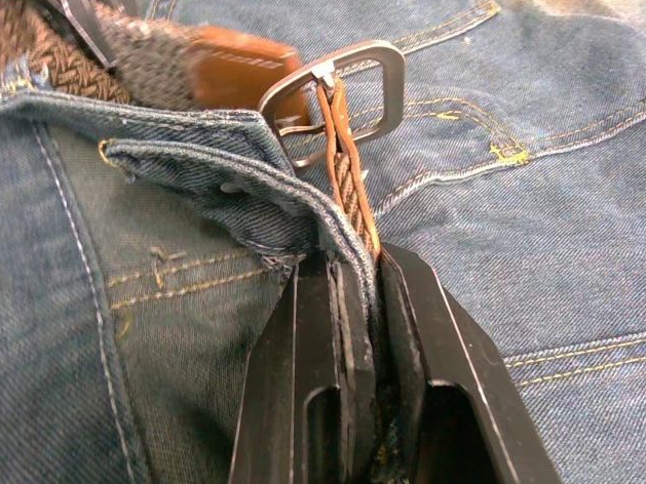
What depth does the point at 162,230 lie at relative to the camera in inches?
4.54

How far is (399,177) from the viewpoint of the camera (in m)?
0.137

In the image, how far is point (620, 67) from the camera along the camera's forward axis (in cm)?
19.8

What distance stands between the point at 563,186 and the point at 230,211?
0.417 ft

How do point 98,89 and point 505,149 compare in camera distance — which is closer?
point 98,89

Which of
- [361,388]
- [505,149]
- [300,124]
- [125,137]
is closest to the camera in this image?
[361,388]

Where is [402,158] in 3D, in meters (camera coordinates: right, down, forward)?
(0.028, -0.029, 0.143)

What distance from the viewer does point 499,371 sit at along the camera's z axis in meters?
0.061

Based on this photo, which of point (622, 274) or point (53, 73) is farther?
point (622, 274)

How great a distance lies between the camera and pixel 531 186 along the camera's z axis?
5.93 inches

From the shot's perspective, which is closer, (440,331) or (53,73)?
(440,331)

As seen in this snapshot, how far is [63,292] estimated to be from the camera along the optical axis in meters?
0.102

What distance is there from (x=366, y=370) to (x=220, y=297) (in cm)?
5.9

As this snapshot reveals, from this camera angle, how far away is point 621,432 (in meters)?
0.109

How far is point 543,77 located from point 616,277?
10.8cm

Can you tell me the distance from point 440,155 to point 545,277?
55 millimetres

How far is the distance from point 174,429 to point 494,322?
0.290 feet

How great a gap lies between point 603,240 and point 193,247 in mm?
139

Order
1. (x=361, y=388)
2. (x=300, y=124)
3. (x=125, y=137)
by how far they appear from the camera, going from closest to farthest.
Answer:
(x=361, y=388)
(x=125, y=137)
(x=300, y=124)

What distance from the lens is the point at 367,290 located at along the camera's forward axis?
0.255 feet

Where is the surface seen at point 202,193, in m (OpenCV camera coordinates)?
(-0.029, -0.012, 0.099)

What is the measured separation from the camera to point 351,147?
0.095 metres

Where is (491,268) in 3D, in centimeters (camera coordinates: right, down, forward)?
(5.2, 0.8, 12.7)
